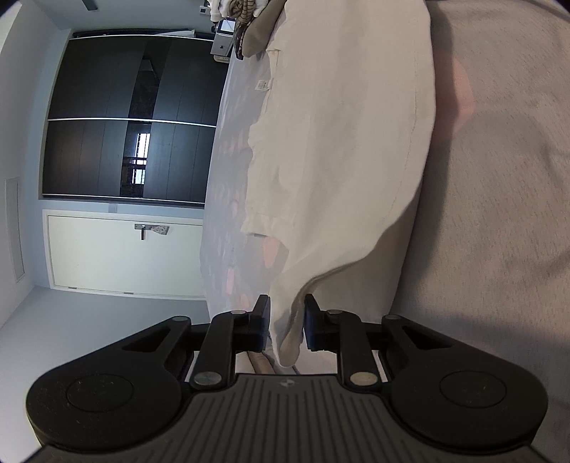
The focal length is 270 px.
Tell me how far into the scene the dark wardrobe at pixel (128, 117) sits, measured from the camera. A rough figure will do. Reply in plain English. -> The picture puts the dark wardrobe at pixel (128, 117) at a depth of 2.1 m.
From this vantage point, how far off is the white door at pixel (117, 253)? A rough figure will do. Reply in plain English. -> Measured from the camera, the white door at pixel (117, 253) is 2.3 m away.
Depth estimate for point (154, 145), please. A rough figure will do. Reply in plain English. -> The distance from the camera to point (154, 145) is 2.3 m.
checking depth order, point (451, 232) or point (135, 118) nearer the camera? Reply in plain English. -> Of point (451, 232) and point (135, 118), the camera is closer to point (451, 232).
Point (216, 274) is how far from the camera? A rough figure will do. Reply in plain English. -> In camera coordinates, point (216, 274) has a depth of 0.9 m.
